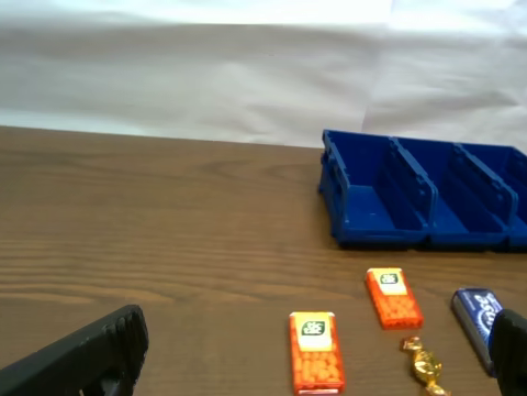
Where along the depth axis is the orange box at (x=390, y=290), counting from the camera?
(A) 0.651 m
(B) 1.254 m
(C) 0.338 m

(C)

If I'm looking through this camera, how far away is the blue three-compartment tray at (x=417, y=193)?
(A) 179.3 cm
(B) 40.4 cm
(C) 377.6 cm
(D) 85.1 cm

(B)

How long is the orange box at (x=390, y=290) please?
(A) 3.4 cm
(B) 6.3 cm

(B)

